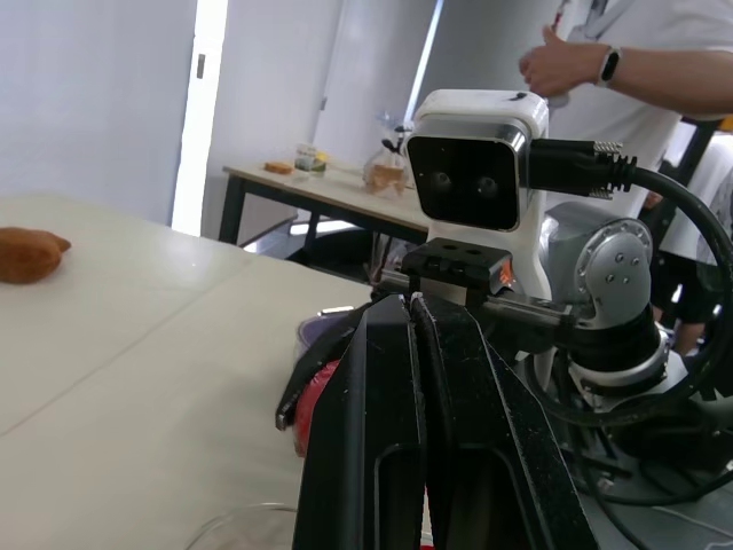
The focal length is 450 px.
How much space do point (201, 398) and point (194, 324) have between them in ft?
0.409

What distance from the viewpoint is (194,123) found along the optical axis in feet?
4.097

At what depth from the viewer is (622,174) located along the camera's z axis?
0.488ft

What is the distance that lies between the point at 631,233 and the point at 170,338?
399 millimetres

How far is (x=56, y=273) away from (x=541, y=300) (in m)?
0.526

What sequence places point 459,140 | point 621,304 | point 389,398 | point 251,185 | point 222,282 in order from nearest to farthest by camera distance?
1. point 389,398
2. point 459,140
3. point 621,304
4. point 222,282
5. point 251,185

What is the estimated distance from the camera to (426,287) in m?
0.176

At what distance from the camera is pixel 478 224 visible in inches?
6.99

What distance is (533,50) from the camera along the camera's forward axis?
0.808m

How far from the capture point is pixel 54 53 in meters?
0.801

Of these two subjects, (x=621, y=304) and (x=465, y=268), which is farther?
(x=621, y=304)

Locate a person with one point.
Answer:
(641, 59)

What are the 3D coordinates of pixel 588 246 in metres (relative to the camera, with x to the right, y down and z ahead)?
(0.120, -0.015, 0.244)

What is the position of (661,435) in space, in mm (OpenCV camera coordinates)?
(205, 113, 311)

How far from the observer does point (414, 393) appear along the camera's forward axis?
6.3 cm

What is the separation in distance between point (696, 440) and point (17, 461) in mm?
445

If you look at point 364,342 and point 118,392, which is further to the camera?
point 118,392

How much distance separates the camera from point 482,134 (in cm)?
15.2
